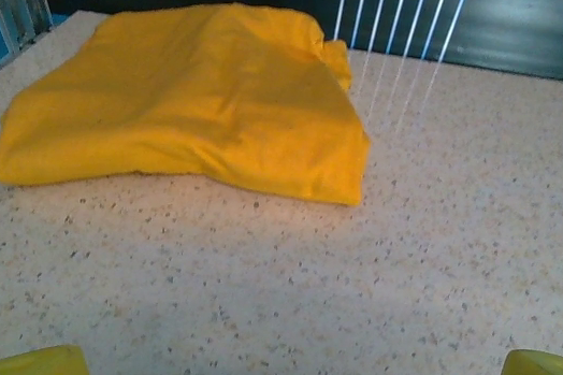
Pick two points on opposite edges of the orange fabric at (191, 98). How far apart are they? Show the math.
Actual size ≈ 19.3 cm
Endpoints: (27, 88), (353, 108)
Size in the image = sqrt((353 - 27)^2 + (108 - 88)^2) = 327 px
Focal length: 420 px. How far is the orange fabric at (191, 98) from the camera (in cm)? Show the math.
Depth = focal length * actual size / size in the image = 420 * 19.3 / 327 = 24.8 cm
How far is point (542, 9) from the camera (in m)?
0.386
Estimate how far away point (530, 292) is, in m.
0.223
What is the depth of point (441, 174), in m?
0.289
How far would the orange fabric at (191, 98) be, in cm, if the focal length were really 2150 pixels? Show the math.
Depth = focal length * actual size / size in the image = 2150 * 19.3 / 327 = 126.9 cm
